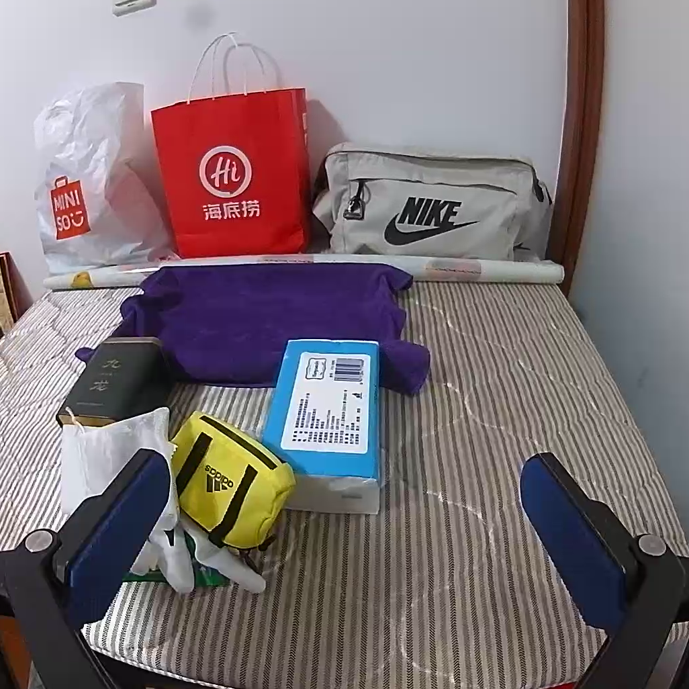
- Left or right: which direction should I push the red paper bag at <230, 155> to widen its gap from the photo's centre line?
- Left.
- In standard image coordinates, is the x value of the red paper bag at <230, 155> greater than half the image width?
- No.
